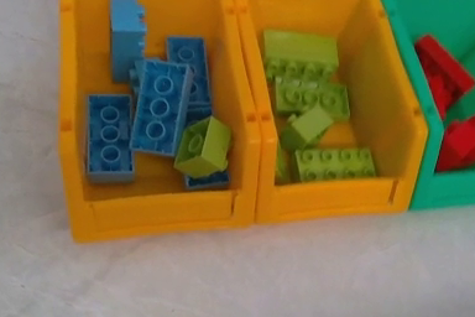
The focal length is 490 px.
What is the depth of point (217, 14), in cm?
35.9
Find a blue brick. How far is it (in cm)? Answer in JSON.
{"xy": [126, 14], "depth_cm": 33.9}
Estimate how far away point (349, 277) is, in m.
0.36
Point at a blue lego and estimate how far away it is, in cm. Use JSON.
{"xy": [110, 159], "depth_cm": 34.8}
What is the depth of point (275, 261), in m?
0.36
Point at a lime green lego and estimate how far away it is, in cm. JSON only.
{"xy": [201, 156], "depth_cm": 31.3}
